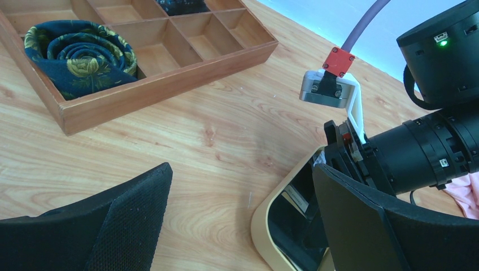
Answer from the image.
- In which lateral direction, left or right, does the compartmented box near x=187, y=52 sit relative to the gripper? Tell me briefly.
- Left, judging by the image.
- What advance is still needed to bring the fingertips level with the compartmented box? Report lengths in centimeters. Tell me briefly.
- The compartmented box: 22.2 cm.
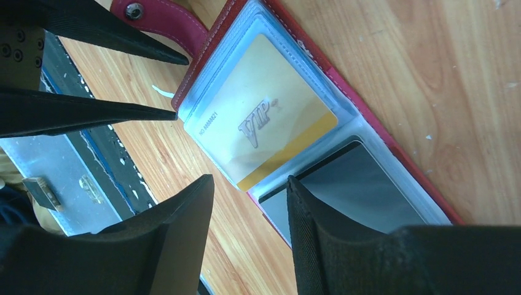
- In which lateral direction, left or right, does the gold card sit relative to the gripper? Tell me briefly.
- Right, judging by the image.
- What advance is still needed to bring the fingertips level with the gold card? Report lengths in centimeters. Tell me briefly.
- The gold card: 1.8 cm.
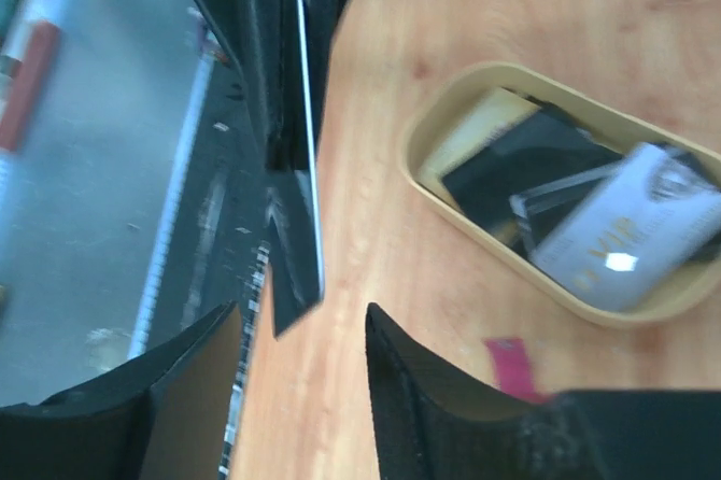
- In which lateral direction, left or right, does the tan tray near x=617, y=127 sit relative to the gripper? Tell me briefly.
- Right, judging by the image.
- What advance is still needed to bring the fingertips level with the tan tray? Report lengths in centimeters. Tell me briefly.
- The tan tray: 14.7 cm.
